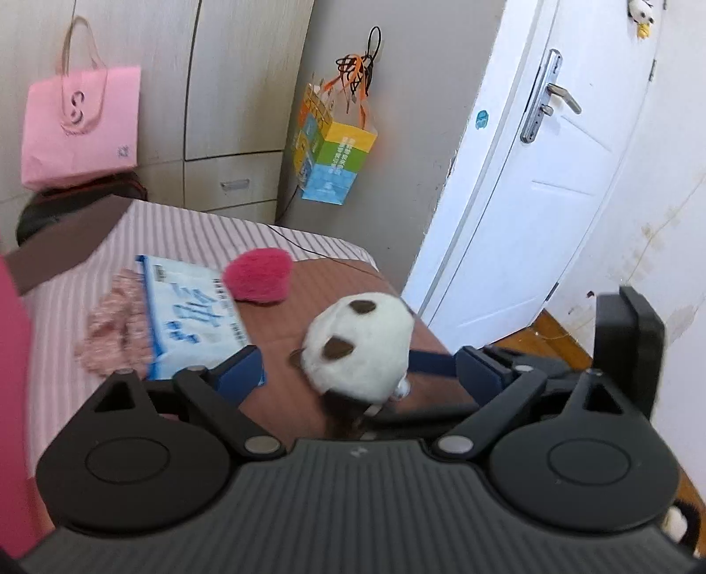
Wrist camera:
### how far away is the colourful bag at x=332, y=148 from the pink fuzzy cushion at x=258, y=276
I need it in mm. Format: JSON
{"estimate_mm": 456}

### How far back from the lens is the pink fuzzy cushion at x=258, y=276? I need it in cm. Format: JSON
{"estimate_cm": 27.1}

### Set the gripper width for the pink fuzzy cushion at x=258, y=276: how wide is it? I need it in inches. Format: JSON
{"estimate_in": 2.4}

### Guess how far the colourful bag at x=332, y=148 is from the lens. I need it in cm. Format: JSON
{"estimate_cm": 64.6}

